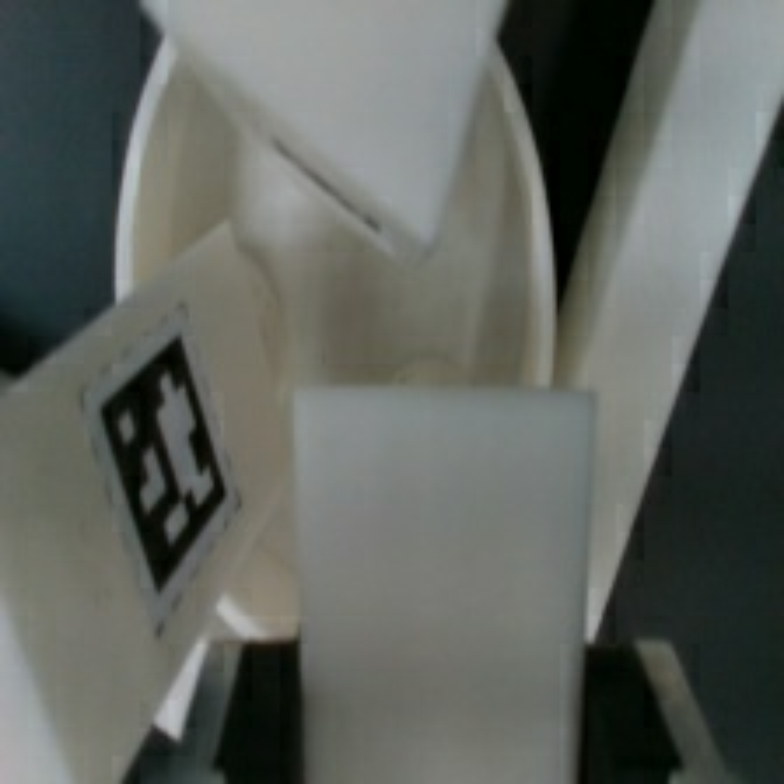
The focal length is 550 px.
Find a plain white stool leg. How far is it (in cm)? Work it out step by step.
Position in the image: (439, 561)
Edges: (302, 586), (582, 586)
Size in pixels = 582 − 302 = 280 px
Real size ≈ 3.8 cm
Distance from the camera = focal length × real size / size in pixels = 550 × 3.8 / 280 = 7.5 cm
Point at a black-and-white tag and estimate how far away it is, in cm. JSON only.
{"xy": [159, 449], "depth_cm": 9.8}
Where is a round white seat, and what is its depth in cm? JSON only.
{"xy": [330, 295], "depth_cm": 14.4}
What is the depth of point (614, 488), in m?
0.124
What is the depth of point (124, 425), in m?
0.093
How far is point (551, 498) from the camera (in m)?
0.072
